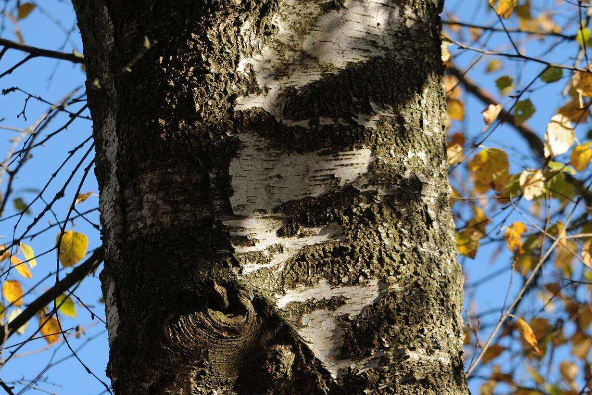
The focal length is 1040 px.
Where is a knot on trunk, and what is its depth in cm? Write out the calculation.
Pixel: (217, 329)
Edges: (165, 339), (260, 321)
Size in pixels = √((260 - 165)² + (339 - 321)²) = 97 px
True size ≈ 7.6 cm
Depth = focal length × true size / size in pixels = 1040 × 7.6 / 97 = 81.5 cm
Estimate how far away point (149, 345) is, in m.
0.820
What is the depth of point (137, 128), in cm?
88.3
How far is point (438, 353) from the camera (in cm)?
84.7
